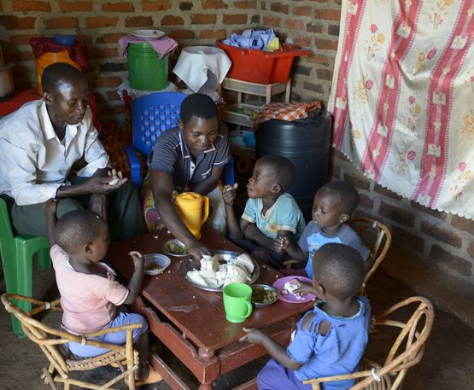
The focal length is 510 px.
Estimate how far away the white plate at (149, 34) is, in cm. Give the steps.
Edge pixels: (132, 33), (165, 33)
Physical span ≈ 23.0 cm
Apparent span = 165 - 132 = 33 px
Distance from the camera = focal length * physical span / apparent span = 510 * 23.0 / 33 = 355.5 cm
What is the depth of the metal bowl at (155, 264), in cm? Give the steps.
Edge pixels: (144, 263), (170, 263)
Physical span ≈ 11.6 cm
Apparent span = 170 - 144 = 26 px
Distance from the camera = focal length * physical span / apparent span = 510 * 11.6 / 26 = 227.5 cm
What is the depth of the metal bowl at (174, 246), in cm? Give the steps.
Edge pixels: (163, 245), (189, 253)
Physical span ≈ 12.5 cm
Apparent span = sqrt((189 - 163)^2 + (253 - 245)^2) = 27 px
Distance from the camera = focal length * physical span / apparent span = 510 * 12.5 / 27 = 236.1 cm
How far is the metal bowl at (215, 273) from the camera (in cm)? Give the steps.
Edge pixels: (187, 280), (256, 262)
Physical span ≈ 30.5 cm
Apparent span = sqrt((256 - 187)^2 + (280 - 262)^2) = 71 px
Distance from the camera = focal length * physical span / apparent span = 510 * 30.5 / 71 = 219.1 cm
